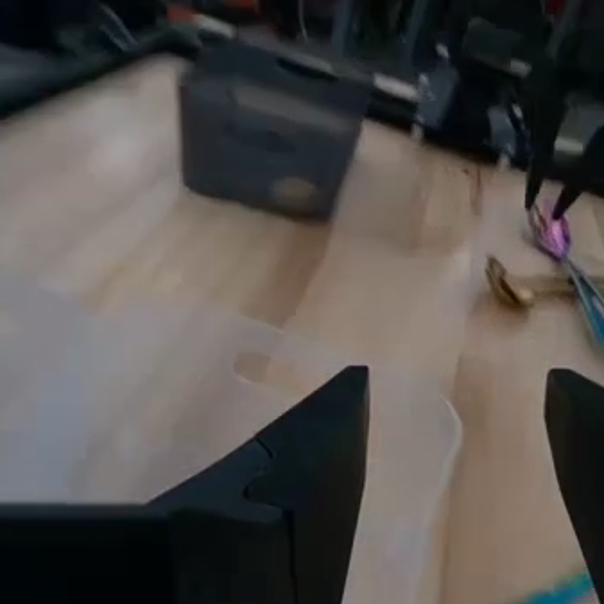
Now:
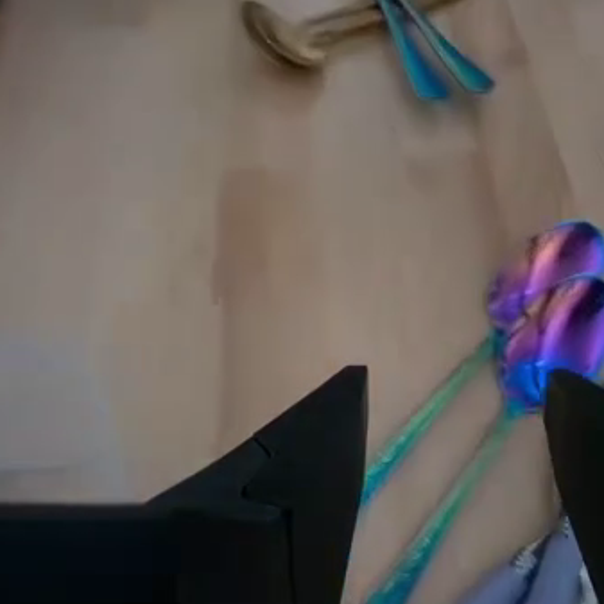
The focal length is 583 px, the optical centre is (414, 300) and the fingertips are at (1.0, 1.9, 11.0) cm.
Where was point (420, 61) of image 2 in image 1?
[602, 321]
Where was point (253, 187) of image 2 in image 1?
[481, 369]
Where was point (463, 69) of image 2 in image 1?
out of view
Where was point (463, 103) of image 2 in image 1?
out of view
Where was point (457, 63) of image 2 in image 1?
out of view
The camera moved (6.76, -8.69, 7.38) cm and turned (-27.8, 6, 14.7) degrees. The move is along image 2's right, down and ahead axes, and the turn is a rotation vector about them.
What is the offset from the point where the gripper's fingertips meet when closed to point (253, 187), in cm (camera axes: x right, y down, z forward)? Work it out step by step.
In image 1: (481, 369)
Lens distortion: small
With the camera's turn undone = (481, 369) rotated by (27.8, -6, -14.7) degrees = (399, 66)
Disparity in x = 399 - 253 = 146 px
Pixels from centre = 399 - 414 = -15 px
Depth = (focal length × move right - pixels from centre × move ahead) / disparity = (583 × 6.76 - (-15) × 7.38) / 146 = (3941.08 - (-110.7)) / 146 = 4051.78 / 146 = 27.8 cm
Right of the camera = (x - centre x) × depth / focal length = (253 - 414) × 27.8 / 583 = -7.7 cm
Down from the camera = (y - centre y) × depth / focal length = (187 - 300) × 27.8 / 583 = -5.4 cm
Offset = (right, down, depth) - fingertips = (-7.7, -5.4, 27.8) - (1.0, 1.9, 11.0) = (-8.7, -7.3, 16.8) cm
Would the fingertips close on that exact spot? no
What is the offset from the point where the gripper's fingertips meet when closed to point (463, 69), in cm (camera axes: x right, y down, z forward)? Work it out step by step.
In image 1: out of view, so can't triangulate
Depth ≈ 32.9 cm
Right of the camera ≈ 2.8 cm
Down from the camera ≈ -13.2 cm
Offset = (right, down, depth) - fingertips = (2.8, -13.2, 32.9) - (1.0, 1.9, 11.0) = (1.8, -15.1, 21.9) cm
Would the fingertips close on that exact spot? no
